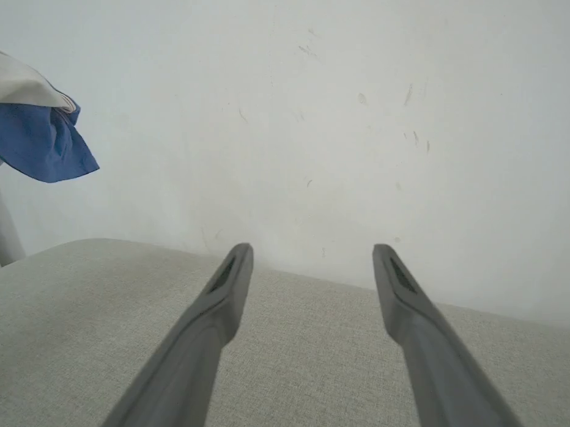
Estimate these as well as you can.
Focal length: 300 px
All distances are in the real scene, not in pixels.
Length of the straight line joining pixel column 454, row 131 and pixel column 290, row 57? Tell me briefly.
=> ~10.2 in
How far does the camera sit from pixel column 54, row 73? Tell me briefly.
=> The depth is 26.6 in.
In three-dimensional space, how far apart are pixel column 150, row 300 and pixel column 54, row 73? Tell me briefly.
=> They're about 23.3 in apart.
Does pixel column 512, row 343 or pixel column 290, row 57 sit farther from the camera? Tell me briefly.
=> Pixel column 290, row 57 is further away.
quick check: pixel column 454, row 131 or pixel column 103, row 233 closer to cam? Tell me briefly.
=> Pretty sure it's pixel column 454, row 131.
